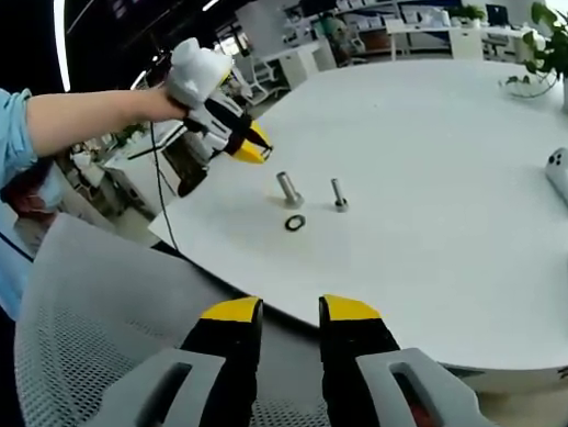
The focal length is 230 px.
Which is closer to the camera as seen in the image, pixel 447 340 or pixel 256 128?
pixel 447 340

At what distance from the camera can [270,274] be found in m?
0.332

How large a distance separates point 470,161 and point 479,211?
0.389 ft

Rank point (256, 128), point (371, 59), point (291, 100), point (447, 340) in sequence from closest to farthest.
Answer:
1. point (447, 340)
2. point (256, 128)
3. point (291, 100)
4. point (371, 59)

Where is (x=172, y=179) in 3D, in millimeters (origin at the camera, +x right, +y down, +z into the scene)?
(-1135, -331, 2153)

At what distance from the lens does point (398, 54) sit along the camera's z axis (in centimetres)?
380.1

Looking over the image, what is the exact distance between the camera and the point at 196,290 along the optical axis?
14.40 inches

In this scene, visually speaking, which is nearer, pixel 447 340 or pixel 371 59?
pixel 447 340

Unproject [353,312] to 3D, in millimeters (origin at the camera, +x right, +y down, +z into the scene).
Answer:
(30, 43, 90)

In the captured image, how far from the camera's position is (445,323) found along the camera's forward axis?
0.184 meters

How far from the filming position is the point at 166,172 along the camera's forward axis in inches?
82.30

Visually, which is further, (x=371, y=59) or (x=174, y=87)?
(x=371, y=59)

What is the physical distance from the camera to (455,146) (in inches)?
13.63

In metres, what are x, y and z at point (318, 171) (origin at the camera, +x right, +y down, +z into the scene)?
(0.071, -0.084, 0.463)

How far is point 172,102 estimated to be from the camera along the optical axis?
0.258m

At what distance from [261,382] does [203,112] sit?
1.141 ft

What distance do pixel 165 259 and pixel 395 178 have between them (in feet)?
1.441

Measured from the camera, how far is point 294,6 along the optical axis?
12.640 ft

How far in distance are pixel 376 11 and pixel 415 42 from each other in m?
1.109

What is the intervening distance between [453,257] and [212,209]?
486 millimetres

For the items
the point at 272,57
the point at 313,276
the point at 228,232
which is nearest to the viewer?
the point at 313,276

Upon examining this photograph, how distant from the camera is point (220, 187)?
58.4 centimetres

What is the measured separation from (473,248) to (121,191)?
4.091 m
